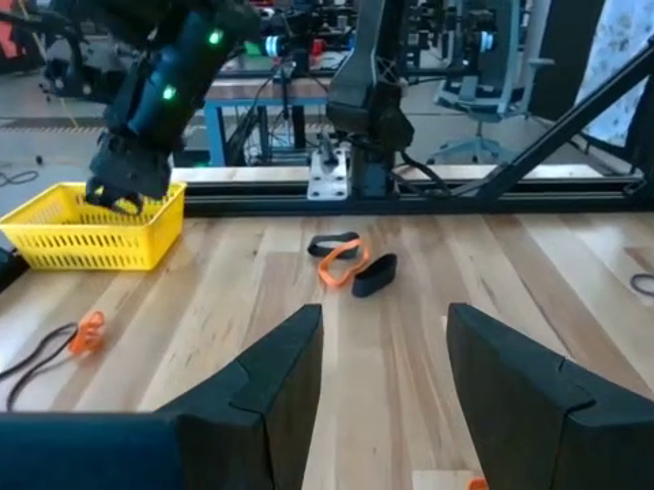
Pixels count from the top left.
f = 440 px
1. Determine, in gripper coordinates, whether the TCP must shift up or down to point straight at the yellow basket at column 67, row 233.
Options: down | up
down
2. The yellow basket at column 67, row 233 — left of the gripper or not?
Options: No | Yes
Yes
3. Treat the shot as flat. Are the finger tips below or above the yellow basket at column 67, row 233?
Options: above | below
below
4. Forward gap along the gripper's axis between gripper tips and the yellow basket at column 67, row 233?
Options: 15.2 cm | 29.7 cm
29.7 cm
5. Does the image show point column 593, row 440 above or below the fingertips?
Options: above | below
below
